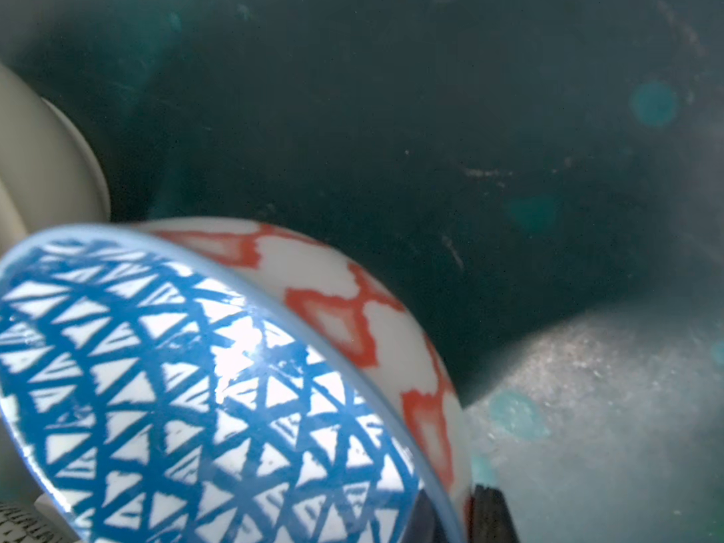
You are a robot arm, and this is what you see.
[request] Out of the table seen at (x=697, y=147) and point (x=290, y=379), which one is the farther away?
[reply] point (x=290, y=379)
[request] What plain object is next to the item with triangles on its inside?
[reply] A cream-coloured rounded object
[request] How much distance separates the camera from point (x=620, y=238) in inches?
[reply] 3.8
[request] please estimate depth for point (x=306, y=121)
Report lengths in inches.
[reply] 4.9
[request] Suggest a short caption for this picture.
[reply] Patterned bowl over a spotted green surface
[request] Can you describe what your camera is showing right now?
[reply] A bowl with a blue and white triangle pattern inside and a red and white pattern outside fills the lower left. A plain cream-coloured rounded object is partly visible at the left edge. The surface behind them is dark green with lighter teal spots, and a brighter greyish patch at the lower right.
[request] How far from point (x=186, y=154) is the table seen at (x=697, y=147) in inches?
[reply] 5.4
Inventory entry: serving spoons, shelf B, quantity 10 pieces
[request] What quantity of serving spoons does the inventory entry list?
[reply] 10 pieces
